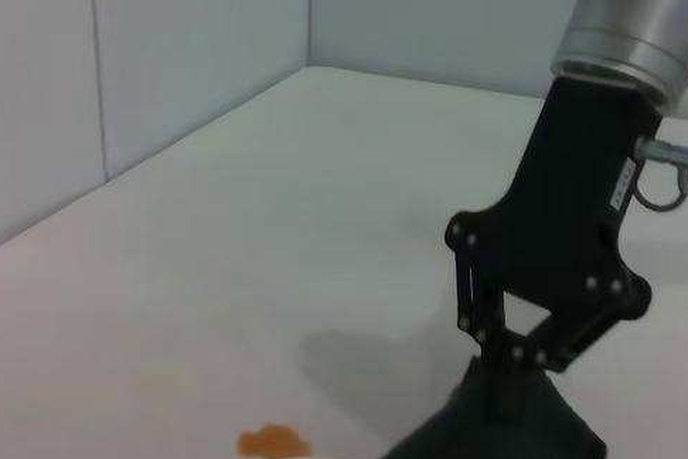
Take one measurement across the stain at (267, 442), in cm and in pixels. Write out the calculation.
Physical span ≈ 3.4 cm
Edge pixels: (237, 442), (309, 442)
Span in pixels = 309 − 237 = 72 px
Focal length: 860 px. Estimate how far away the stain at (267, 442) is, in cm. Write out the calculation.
Depth = focal length × physical span / span in pixels = 860 × 3.4 / 72 = 40.6 cm
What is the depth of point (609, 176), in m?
0.345
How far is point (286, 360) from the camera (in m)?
0.469
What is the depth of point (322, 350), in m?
0.480
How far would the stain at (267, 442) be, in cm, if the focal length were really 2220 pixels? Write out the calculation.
Depth = focal length × physical span / span in pixels = 2220 × 3.4 / 72 = 104.8 cm
